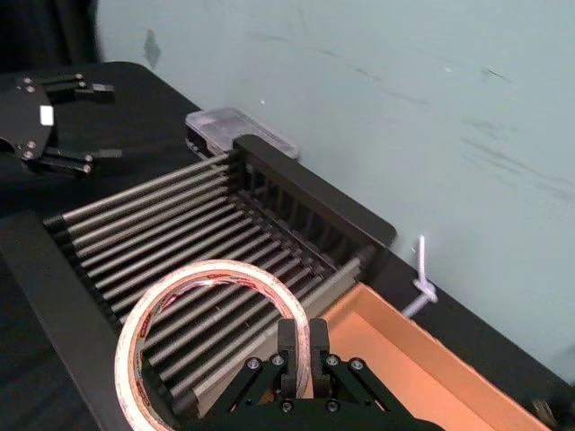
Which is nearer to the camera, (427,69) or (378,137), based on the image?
(427,69)

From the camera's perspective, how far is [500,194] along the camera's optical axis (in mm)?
318

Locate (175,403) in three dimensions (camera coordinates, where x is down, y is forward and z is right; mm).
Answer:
(103, 198, -64)

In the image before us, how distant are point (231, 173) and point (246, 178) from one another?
24 mm

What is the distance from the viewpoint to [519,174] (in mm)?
300

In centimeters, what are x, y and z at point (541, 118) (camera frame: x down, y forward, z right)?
(-8.0, 27.5, 19.7)

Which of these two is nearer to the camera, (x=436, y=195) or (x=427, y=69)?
(x=427, y=69)

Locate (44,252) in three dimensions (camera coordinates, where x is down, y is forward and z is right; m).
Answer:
(0.023, 0.257, -0.180)

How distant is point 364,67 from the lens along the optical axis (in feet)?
1.224

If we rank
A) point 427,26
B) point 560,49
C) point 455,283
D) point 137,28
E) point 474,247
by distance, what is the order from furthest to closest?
1. point 137,28
2. point 455,283
3. point 474,247
4. point 427,26
5. point 560,49

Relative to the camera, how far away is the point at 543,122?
0.274 metres

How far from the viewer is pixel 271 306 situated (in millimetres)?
346

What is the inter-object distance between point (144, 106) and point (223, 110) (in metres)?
0.185

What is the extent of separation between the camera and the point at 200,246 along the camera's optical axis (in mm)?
378

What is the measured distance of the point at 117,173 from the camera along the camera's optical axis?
0.477 meters

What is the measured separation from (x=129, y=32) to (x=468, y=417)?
0.891m

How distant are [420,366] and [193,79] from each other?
58.4 centimetres

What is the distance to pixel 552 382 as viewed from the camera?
0.327 meters

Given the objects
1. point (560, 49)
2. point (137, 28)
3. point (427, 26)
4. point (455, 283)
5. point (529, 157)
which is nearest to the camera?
point (560, 49)

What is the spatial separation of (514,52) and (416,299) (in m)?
0.242

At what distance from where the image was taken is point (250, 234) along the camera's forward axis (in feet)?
1.322

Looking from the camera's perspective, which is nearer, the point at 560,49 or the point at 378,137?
the point at 560,49

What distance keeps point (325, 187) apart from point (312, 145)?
13.4 cm
